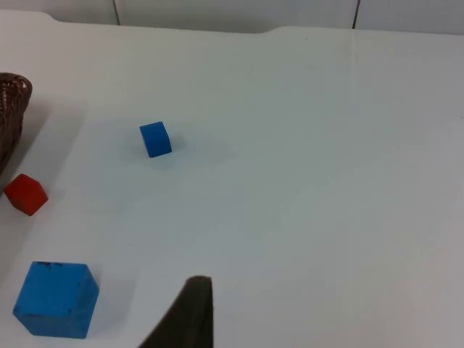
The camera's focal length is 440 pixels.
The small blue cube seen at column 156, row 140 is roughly 3.0 cm across.
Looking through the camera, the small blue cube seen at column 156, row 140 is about 52.6 cm away.
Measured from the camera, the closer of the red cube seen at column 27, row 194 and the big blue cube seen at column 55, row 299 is the big blue cube.
